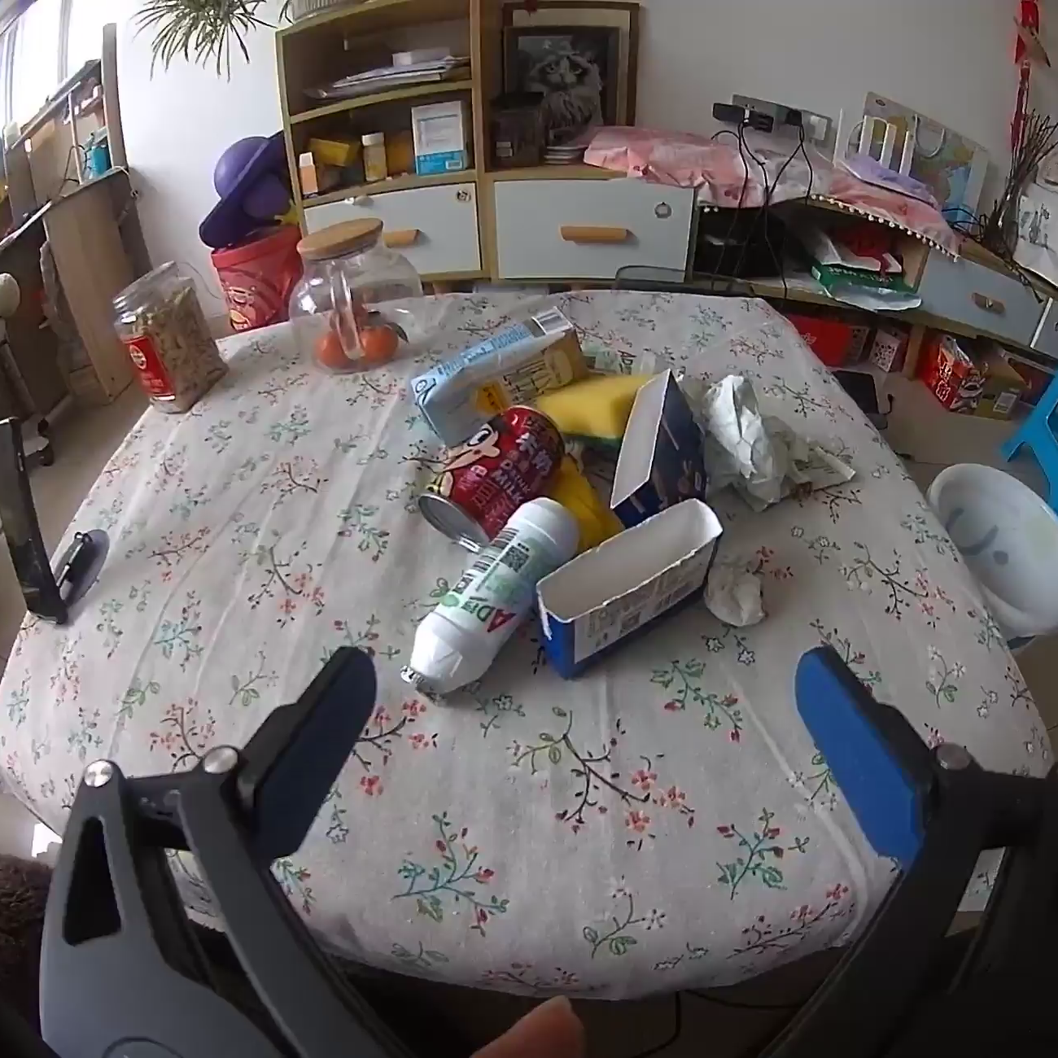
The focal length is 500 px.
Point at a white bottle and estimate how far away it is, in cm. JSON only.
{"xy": [469, 626], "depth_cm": 21.4}
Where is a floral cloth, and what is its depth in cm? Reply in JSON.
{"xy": [644, 824], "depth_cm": 18.2}
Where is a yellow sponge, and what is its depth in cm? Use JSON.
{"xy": [595, 405], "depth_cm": 29.8}
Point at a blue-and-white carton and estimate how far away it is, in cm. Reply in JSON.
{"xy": [649, 570], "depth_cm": 21.8}
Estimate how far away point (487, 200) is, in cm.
77.0
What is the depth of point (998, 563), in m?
0.399
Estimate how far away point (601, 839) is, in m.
0.177
